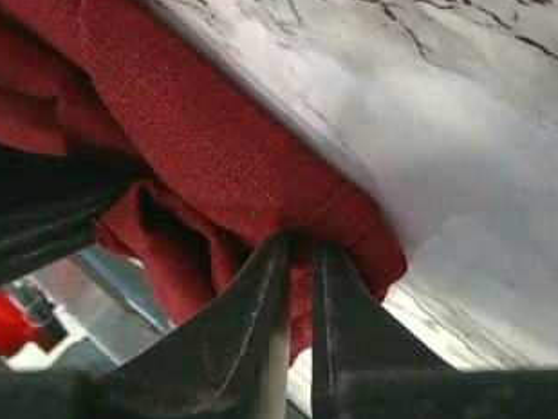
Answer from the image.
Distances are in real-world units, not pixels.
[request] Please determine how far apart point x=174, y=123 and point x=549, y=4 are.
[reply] 8.5 centimeters
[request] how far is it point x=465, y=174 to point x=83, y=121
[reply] 10.3 centimeters
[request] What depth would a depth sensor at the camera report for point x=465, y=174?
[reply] 10.8 centimeters
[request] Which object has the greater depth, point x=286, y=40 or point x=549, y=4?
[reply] Point x=286, y=40
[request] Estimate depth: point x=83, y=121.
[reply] 17.5 centimeters
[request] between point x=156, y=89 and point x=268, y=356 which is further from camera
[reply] Point x=156, y=89
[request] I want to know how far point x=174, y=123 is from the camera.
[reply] 14.2 centimeters
